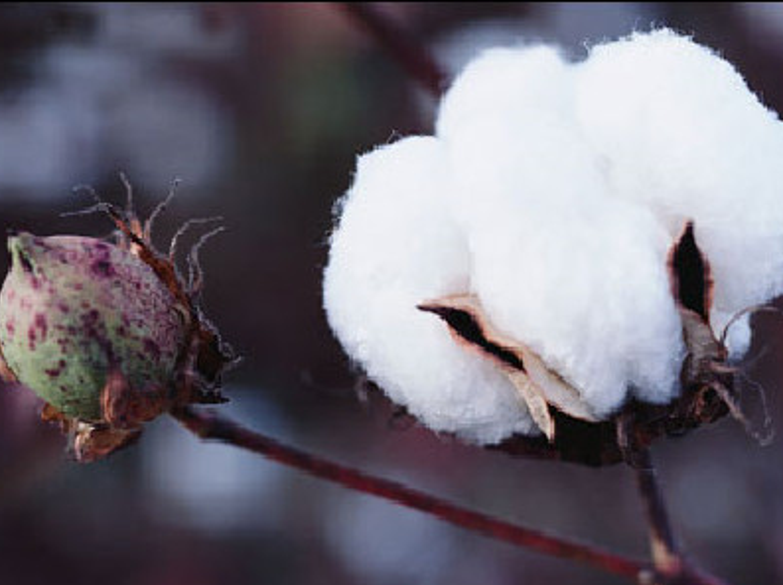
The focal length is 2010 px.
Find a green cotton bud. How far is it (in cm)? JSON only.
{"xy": [107, 329], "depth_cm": 33.0}
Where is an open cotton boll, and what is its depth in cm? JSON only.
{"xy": [559, 233], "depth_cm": 31.9}
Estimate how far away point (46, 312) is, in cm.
32.5
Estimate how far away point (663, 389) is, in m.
0.329
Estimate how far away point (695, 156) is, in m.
0.322
